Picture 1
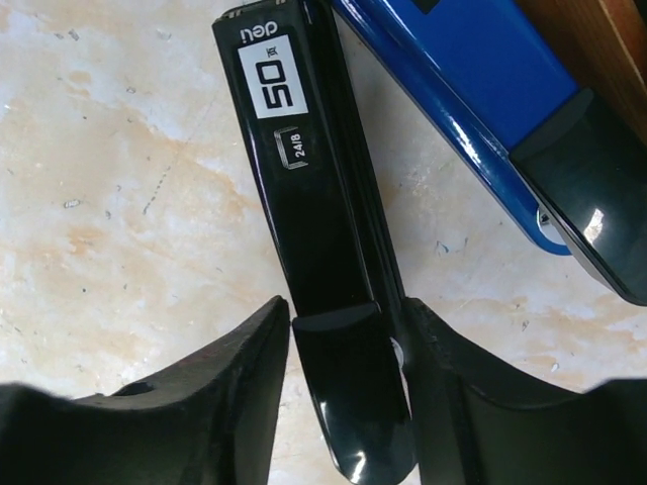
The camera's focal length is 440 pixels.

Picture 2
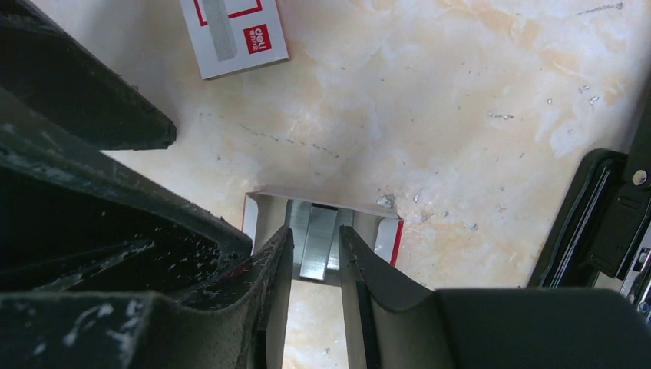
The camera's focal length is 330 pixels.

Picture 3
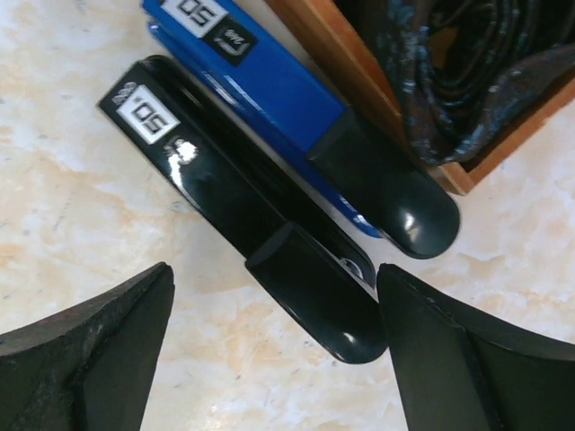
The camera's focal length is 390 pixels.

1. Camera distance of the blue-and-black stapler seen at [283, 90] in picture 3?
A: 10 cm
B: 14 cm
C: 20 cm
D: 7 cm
B
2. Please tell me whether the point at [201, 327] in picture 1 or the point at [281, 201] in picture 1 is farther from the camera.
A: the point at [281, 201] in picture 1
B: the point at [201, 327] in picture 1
B
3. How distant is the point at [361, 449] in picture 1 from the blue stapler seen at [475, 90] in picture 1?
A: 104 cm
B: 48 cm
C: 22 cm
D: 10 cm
D
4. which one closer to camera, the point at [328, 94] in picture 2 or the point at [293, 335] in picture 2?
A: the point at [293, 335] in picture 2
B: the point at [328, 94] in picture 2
B
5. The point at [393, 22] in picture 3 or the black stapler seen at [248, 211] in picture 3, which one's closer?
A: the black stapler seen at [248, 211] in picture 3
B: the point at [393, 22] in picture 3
B
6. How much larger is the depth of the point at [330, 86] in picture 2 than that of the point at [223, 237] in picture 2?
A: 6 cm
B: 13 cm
A
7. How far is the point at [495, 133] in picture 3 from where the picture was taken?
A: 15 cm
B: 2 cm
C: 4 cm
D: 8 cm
A
